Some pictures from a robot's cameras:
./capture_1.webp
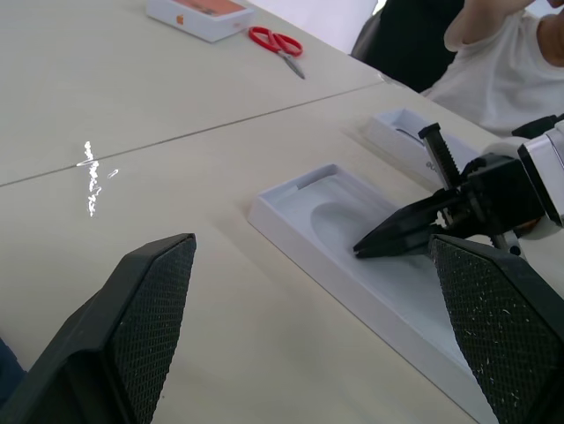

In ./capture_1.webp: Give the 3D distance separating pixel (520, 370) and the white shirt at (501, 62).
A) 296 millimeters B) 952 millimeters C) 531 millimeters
B)
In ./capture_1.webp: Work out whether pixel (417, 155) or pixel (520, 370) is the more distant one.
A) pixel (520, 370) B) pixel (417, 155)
B)
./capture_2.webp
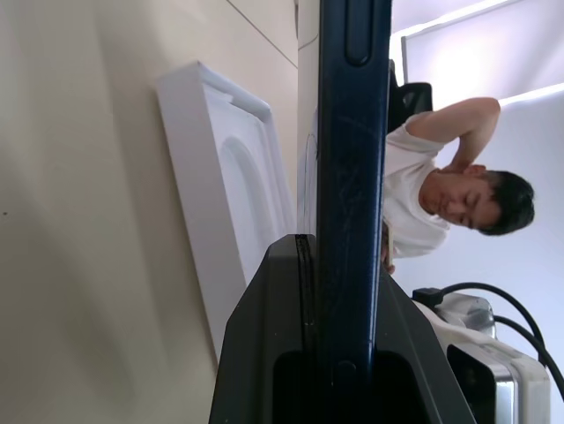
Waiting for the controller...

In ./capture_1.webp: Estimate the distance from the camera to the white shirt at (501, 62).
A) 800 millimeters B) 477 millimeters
A)
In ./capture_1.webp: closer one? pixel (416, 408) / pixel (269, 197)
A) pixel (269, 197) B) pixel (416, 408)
B)
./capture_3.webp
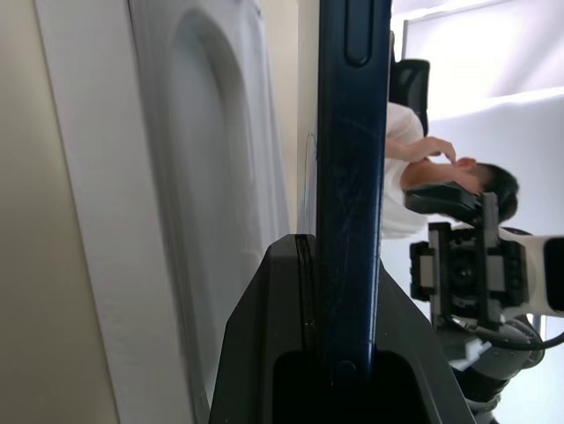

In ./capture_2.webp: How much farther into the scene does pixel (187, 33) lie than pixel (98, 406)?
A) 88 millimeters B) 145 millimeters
A)
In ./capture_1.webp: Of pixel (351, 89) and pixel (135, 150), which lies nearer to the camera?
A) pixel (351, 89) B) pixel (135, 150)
B)
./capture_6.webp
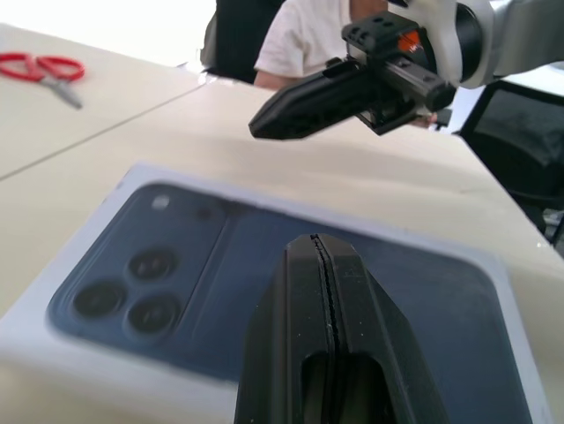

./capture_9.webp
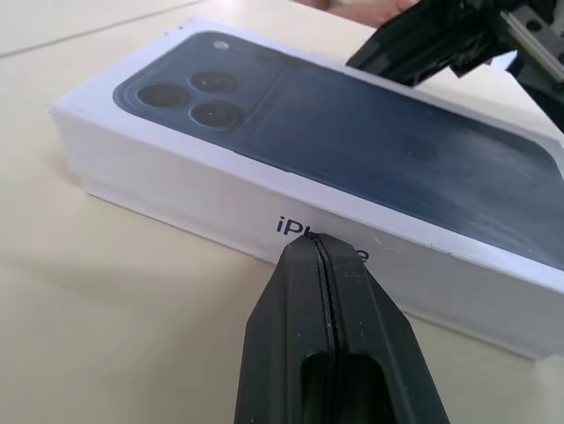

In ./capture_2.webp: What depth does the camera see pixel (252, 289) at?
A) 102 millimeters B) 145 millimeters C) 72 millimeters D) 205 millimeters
C)
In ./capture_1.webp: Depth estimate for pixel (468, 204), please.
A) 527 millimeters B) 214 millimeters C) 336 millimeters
B)
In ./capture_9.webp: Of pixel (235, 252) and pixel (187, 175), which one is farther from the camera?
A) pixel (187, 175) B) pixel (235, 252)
B)
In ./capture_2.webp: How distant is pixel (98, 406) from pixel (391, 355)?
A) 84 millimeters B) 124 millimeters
A)
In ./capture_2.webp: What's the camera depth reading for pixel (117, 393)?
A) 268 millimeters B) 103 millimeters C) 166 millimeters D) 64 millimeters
B)
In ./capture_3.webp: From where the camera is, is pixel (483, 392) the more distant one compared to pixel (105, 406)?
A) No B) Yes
B)
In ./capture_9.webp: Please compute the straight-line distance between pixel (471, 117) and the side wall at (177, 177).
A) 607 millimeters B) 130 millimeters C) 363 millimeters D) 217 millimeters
B)
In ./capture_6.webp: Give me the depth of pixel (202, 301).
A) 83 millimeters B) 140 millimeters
B)
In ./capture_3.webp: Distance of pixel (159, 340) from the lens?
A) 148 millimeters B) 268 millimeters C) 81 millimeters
C)
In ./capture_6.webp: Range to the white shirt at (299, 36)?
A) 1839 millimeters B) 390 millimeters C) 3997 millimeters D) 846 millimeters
D)
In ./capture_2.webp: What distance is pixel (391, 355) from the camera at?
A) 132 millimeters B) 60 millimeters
B)
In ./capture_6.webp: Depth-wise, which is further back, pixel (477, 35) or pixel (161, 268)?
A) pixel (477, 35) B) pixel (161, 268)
A)
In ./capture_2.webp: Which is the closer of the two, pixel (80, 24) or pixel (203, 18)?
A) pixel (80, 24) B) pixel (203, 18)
A)
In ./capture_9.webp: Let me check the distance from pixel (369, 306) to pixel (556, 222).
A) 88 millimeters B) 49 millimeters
A)
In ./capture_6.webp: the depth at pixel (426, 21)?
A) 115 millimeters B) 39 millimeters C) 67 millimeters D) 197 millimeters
D)
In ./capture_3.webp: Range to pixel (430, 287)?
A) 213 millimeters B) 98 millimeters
A)
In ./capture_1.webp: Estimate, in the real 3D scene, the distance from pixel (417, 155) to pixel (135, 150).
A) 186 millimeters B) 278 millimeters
B)
